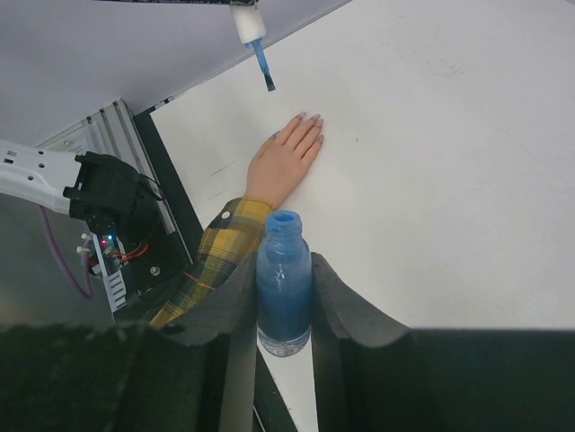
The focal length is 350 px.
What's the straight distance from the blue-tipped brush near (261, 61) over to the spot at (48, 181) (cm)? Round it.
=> About 31 cm apart.
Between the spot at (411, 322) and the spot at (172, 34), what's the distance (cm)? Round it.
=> It's about 64 cm.
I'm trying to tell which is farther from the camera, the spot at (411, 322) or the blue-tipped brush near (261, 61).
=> The spot at (411, 322) is deeper.
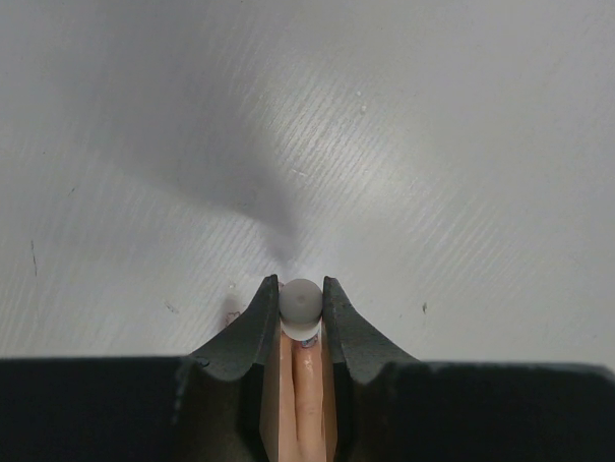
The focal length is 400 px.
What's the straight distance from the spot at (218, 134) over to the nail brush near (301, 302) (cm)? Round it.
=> About 7 cm apart.
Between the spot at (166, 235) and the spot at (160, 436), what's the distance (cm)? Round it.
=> It's about 14 cm.
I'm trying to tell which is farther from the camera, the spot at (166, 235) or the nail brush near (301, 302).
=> The spot at (166, 235) is deeper.
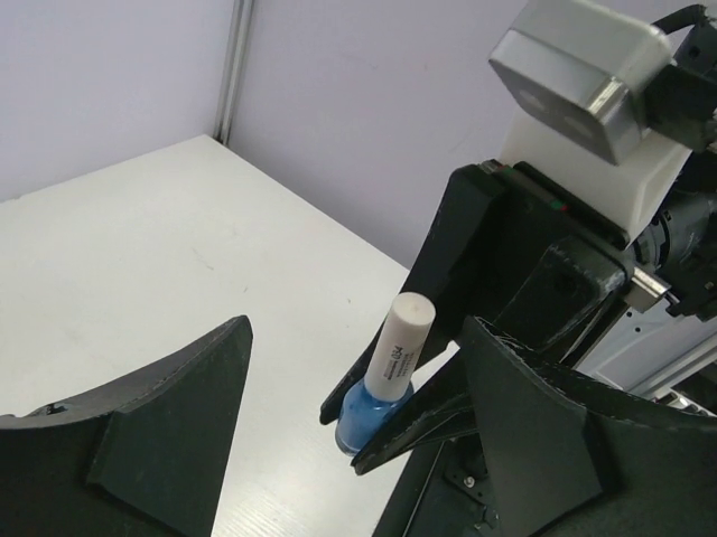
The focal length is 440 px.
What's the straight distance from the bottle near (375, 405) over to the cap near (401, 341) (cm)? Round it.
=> About 4 cm apart.
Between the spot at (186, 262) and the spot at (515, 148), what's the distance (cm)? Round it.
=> It's about 62 cm.
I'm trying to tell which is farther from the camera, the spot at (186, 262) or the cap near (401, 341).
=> The spot at (186, 262) is deeper.
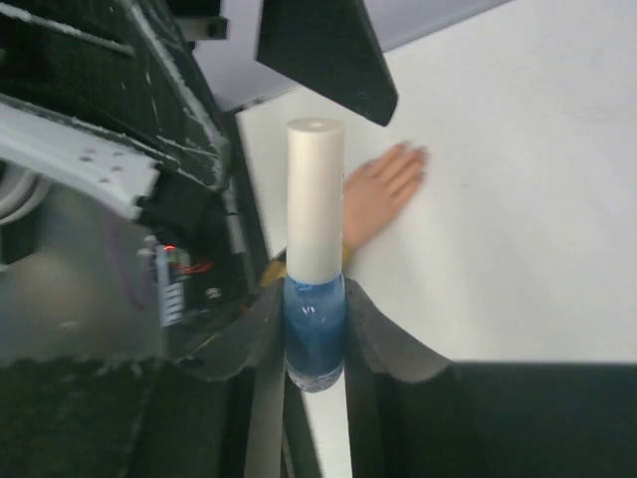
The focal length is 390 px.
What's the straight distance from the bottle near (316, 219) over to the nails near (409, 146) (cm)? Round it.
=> About 48 cm apart.
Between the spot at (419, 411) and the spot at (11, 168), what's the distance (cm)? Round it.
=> It's about 84 cm.
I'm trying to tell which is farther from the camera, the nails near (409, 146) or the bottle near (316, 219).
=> The nails is deeper.
